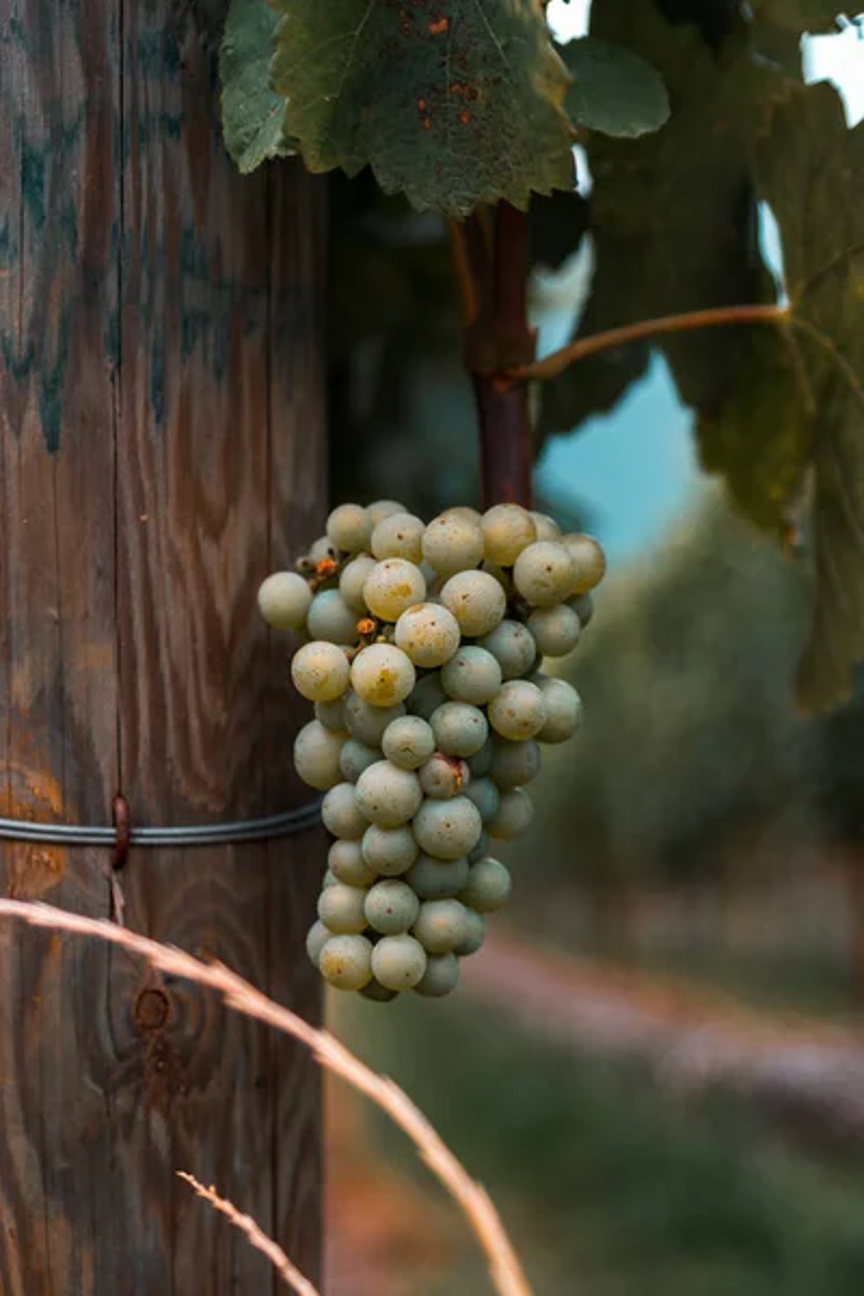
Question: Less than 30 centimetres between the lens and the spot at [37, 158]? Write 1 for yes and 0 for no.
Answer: 0

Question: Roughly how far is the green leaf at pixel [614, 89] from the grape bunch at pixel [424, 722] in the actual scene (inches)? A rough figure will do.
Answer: 7 inches or so.

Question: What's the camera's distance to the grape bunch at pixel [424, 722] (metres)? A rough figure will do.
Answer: 0.59 metres, roughly.

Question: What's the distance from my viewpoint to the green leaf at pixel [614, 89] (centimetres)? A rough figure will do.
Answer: That's 64 centimetres.

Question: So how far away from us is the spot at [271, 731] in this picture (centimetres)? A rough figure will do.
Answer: Depth: 66 centimetres.

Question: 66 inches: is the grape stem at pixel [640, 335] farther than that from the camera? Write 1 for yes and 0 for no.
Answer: 0

